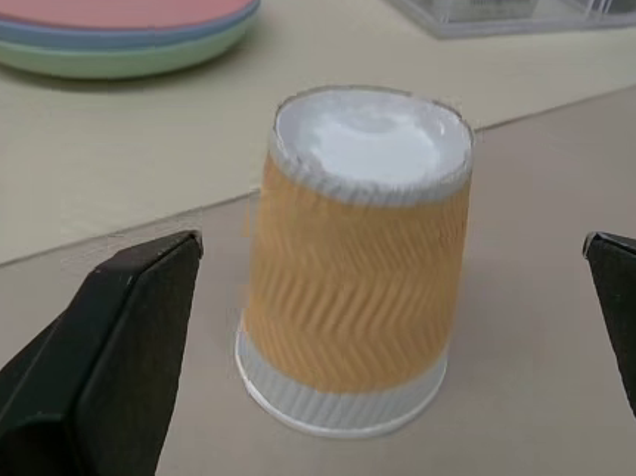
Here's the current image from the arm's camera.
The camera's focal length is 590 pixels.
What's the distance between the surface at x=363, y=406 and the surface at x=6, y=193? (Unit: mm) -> Around 183 mm.
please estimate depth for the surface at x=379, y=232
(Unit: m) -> Estimated at 0.139 m.
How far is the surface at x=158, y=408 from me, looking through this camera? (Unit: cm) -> It's 8.0 cm away.
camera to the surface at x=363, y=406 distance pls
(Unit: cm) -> Its depth is about 17.5 cm.
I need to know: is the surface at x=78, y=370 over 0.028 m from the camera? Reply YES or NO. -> YES
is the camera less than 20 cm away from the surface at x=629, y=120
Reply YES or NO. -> NO
